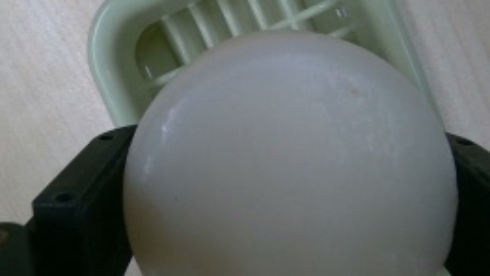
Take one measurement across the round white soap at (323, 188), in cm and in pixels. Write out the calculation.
Real size ≈ 6.4 cm
Endpoints: (125, 188), (455, 188)
Size in the image = 455 - 125 = 330 px
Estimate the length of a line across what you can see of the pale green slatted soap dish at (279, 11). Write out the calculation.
Real size ≈ 7.8 cm
Endpoints: (93, 23), (394, 5)
Size in the image = √((394 - 93)² + (23 - 5)²) = 302 px
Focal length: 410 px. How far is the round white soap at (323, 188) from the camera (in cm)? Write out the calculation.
Depth = focal length · real size / size in the image = 410 · 6.4 / 330 = 8.0 cm
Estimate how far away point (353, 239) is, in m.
0.074
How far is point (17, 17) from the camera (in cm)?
14.2
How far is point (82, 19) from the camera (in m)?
0.142
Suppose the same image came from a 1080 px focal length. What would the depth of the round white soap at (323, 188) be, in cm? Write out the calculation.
Depth = focal length · real size / size in the image = 1080 · 6.4 / 330 = 20.9 cm
